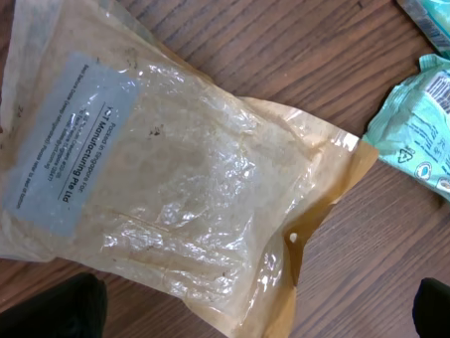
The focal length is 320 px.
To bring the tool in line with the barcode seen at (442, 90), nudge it right.
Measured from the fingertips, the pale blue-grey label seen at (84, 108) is 11 cm away.
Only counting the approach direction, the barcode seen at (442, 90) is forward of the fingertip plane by 13 cm.
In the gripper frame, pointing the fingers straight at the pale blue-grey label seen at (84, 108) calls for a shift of 8 cm left and 4 cm up.
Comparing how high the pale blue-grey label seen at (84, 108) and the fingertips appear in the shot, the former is higher.
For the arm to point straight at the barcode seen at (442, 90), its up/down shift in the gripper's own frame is 3 cm up.
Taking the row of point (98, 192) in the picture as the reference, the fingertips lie below it.
